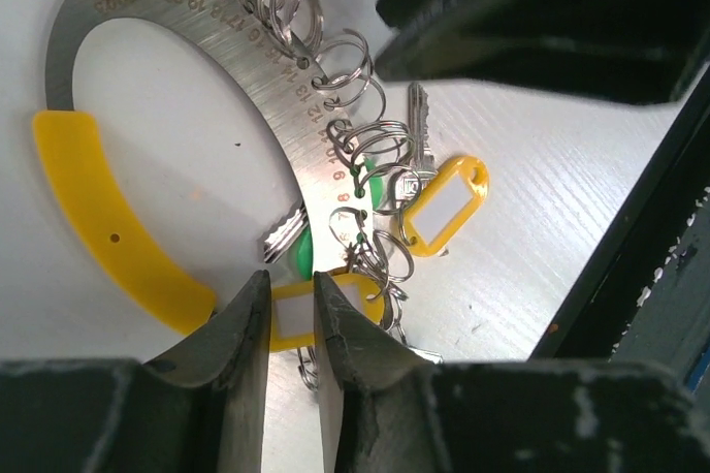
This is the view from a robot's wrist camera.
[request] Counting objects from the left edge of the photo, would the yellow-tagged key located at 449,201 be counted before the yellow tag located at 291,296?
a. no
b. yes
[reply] a
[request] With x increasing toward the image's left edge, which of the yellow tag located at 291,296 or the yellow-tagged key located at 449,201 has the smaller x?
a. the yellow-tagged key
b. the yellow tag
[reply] a
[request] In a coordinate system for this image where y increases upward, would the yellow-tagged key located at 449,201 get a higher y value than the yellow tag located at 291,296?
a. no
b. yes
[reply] b
